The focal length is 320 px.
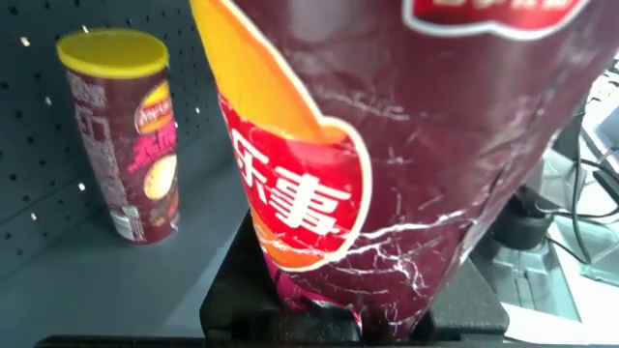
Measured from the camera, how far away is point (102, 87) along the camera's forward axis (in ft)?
0.656

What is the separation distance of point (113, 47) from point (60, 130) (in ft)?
0.339

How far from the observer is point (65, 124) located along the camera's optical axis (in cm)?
26.3

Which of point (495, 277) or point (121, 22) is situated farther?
point (495, 277)

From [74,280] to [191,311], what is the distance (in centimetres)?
10.4

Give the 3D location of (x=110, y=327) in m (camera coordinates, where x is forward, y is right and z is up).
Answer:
(0.256, -0.162, -0.122)

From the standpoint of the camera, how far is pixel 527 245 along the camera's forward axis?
440mm

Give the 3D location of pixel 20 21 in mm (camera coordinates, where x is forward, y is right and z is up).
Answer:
(213, -195, 106)

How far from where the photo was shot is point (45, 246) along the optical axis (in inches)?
11.29

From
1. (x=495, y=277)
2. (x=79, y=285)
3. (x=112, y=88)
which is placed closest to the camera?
(x=112, y=88)

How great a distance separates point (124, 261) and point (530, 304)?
0.459m

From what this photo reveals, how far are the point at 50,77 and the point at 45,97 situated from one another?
15 mm

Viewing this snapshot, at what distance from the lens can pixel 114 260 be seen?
0.978 feet

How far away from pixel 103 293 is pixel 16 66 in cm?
18.9

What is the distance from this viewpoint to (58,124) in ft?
0.846

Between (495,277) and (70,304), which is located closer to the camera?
(70,304)

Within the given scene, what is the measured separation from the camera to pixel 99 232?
313 millimetres

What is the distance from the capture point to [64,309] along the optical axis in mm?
256

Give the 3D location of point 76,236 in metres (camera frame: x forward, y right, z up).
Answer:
(0.303, -0.224, -0.056)

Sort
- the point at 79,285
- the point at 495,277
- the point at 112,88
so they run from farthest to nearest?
the point at 495,277, the point at 79,285, the point at 112,88

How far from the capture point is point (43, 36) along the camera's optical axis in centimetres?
22.5

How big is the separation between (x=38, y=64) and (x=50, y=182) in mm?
101
